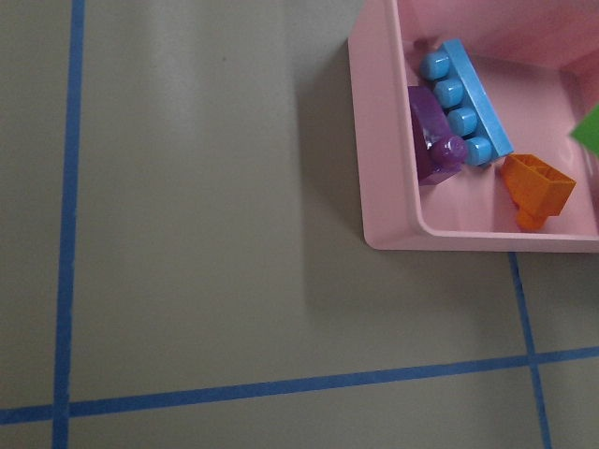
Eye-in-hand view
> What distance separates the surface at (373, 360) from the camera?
About 36.2 centimeters
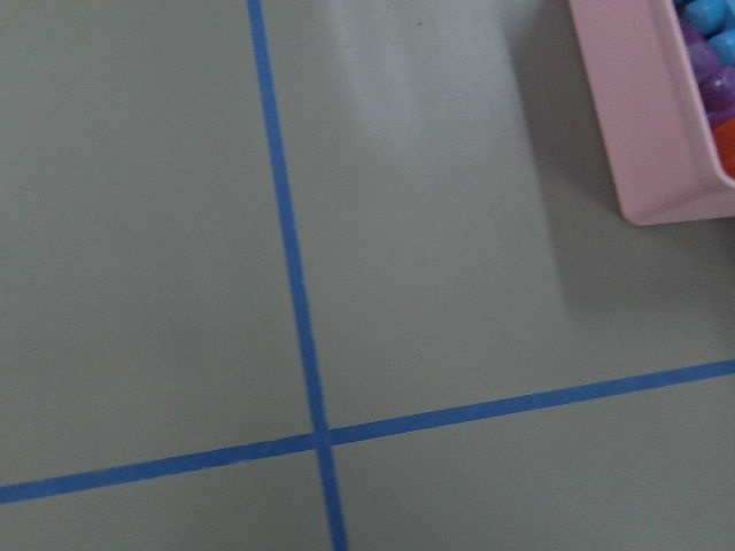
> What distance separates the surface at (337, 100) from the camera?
About 37.7 centimeters
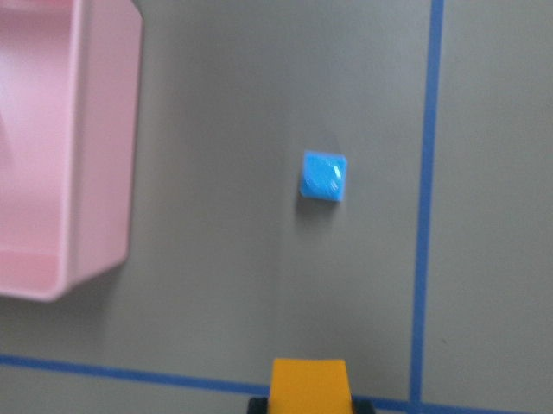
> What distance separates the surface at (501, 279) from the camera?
About 32.2 centimeters
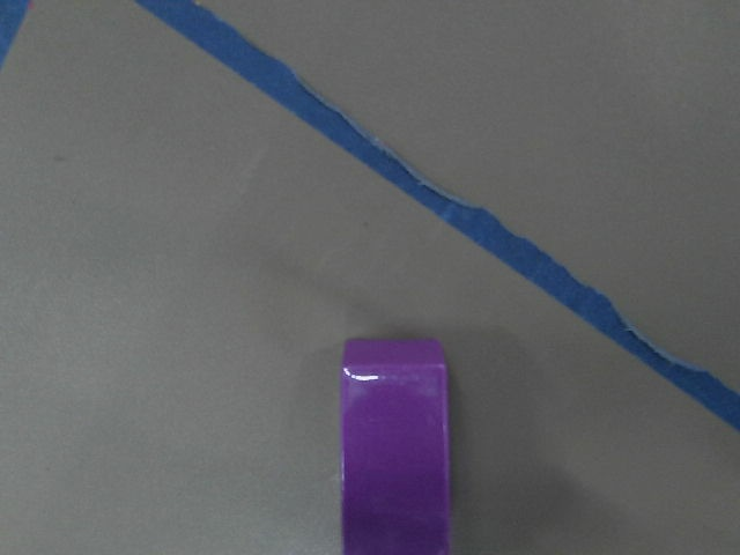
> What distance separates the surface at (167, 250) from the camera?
About 16.7 centimeters
